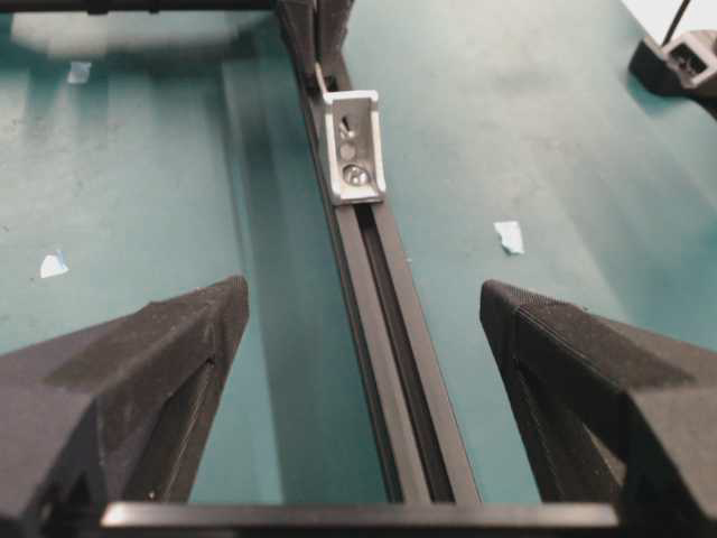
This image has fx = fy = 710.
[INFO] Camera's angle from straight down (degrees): 42
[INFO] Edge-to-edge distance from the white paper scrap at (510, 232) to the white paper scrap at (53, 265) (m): 0.169
